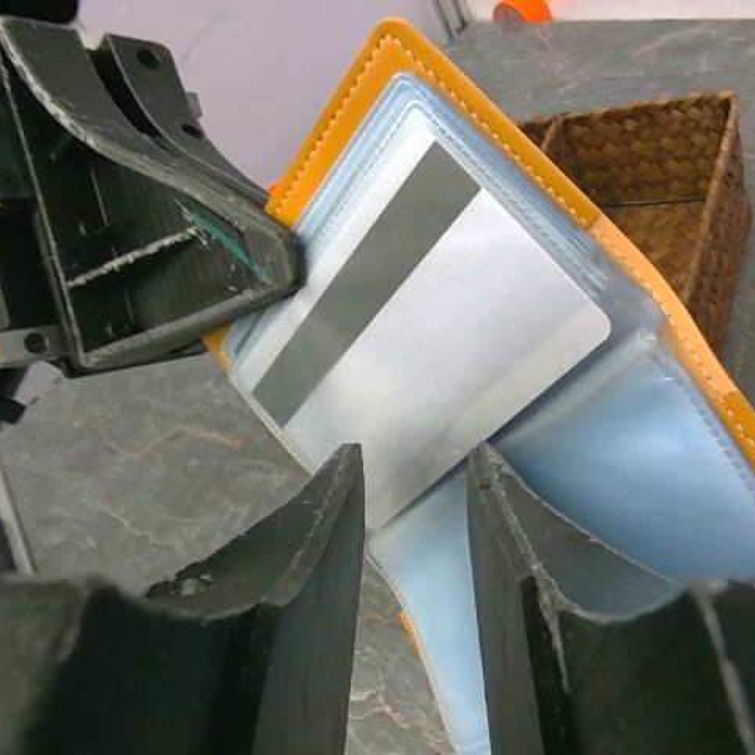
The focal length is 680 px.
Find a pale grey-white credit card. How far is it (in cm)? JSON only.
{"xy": [438, 321], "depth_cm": 14.2}
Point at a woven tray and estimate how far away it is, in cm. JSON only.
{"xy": [645, 153], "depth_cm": 43.0}
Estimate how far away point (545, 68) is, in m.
0.656
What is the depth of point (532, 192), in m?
0.127
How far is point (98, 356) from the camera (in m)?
0.188
